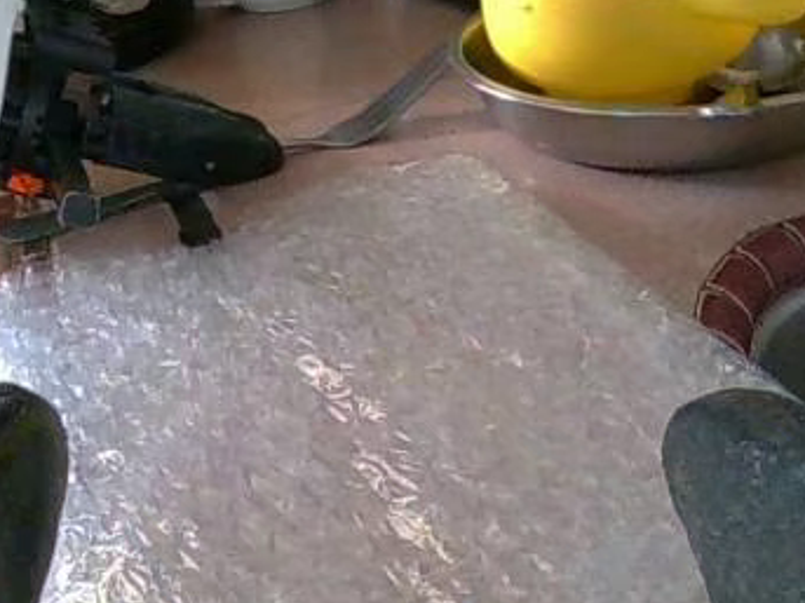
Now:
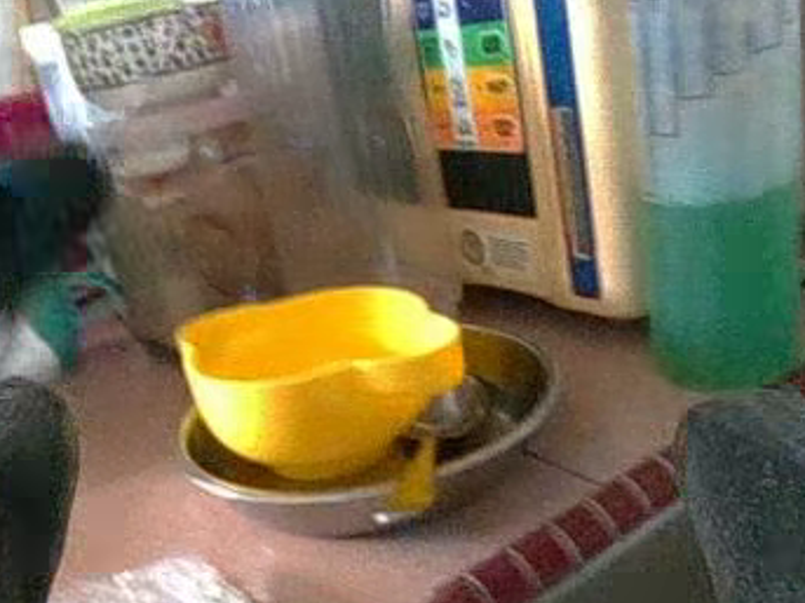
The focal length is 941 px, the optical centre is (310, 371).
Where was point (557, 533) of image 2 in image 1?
out of view
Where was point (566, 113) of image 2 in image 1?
out of view
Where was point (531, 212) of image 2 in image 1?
out of view
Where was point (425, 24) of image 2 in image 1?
out of view
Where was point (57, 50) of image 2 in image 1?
out of view
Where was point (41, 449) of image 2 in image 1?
on the gripper
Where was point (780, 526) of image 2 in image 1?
on the gripper
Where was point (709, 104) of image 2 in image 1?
out of view
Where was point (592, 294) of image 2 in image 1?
out of view
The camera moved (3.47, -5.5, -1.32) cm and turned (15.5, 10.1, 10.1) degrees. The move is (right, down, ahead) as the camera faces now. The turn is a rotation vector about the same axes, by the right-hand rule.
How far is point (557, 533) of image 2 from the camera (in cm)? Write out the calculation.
Same point in image 1: out of view, so can't triangulate
Depth ≈ 33.8 cm
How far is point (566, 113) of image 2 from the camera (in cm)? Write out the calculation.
Same point in image 1: out of view, so can't triangulate
Depth ≈ 41.3 cm
